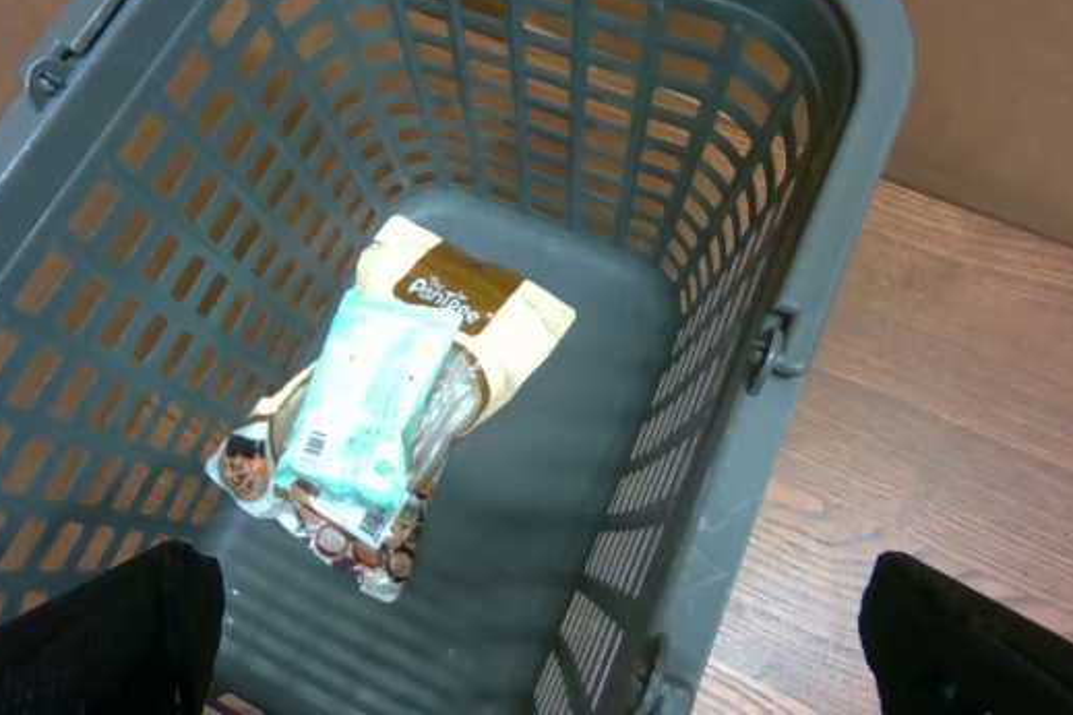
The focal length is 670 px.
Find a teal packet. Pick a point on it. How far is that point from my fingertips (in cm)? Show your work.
Where the fingertips would meet: at (527, 581), depth: about 9.5 cm
Teal packet: at (391, 335), depth: about 41.6 cm
Forward = object depth - fingertip depth = 41.6 - 9.5 = 32.1 cm
Right of the fingertips: about -8.7 cm
Down from the fingertips: about -3.9 cm
Straight-line distance = sqrt(forward^2 + right^2 + down^2) = sqrt(32.1^2 + (-8.7)^2 + (-3.9)^2) = 33.5 cm
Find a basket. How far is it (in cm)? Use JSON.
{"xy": [625, 125], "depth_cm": 36.0}
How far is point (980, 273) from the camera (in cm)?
48.9
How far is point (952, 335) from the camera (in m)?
0.476
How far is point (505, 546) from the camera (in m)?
0.427
